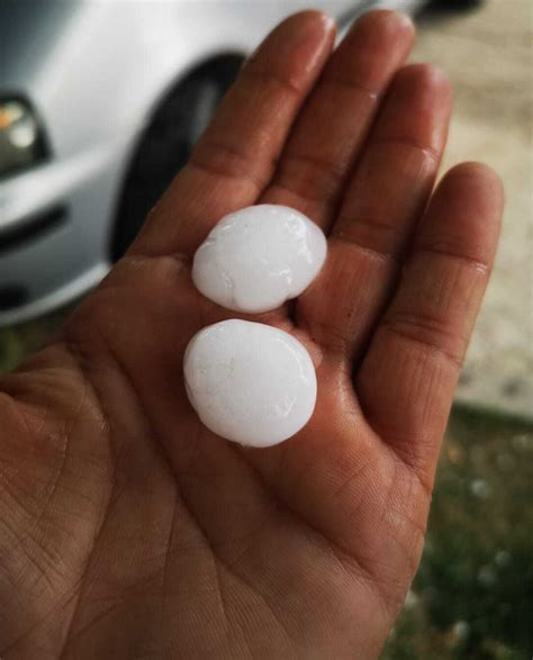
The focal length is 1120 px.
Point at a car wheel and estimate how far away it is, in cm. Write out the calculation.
Position in the image: (169, 143)
Edge pixels: (113, 260), (227, 55)
Apparent span = √((227 - 113)² + (260 - 55)²) = 235 px
Actual span ≈ 50.0 cm
Distance from the camera = focal length × actual span / apparent span = 1120 × 50.0 / 235 = 238.3 cm
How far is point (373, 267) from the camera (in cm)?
179.7
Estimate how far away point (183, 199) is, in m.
1.88
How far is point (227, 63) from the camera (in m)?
2.39
